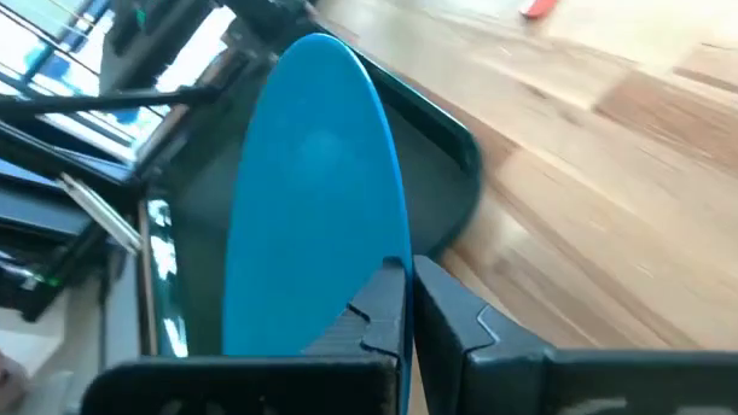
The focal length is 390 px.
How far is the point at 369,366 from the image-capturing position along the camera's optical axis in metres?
0.035

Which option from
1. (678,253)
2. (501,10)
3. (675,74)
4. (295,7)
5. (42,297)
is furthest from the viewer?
(42,297)

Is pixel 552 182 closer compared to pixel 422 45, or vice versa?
pixel 552 182

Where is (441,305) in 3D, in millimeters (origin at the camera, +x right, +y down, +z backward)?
(14, 19, -75)

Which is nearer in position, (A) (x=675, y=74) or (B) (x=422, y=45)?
(A) (x=675, y=74)

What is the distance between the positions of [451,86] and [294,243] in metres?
0.239

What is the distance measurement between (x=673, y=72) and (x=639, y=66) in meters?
0.020

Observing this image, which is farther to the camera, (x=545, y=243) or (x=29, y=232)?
(x=29, y=232)

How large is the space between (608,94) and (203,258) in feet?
1.378

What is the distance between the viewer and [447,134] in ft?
1.003

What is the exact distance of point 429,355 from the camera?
0.080 meters

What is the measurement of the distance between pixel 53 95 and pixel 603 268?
650mm

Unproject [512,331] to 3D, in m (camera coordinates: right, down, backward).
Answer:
(0.024, 0.021, -0.065)

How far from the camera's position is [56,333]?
2.406 meters

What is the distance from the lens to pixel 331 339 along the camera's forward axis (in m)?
0.063

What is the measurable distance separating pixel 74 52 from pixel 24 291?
281.6 centimetres

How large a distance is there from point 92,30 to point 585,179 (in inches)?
130.73

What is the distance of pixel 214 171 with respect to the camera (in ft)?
1.728

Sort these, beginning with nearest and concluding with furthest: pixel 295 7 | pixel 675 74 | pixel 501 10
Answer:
pixel 675 74, pixel 501 10, pixel 295 7

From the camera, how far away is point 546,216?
9.81 inches

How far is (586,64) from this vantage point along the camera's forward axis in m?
0.281

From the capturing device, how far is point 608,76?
0.876 ft

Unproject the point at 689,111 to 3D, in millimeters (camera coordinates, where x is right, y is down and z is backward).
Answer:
(189, -57, -228)
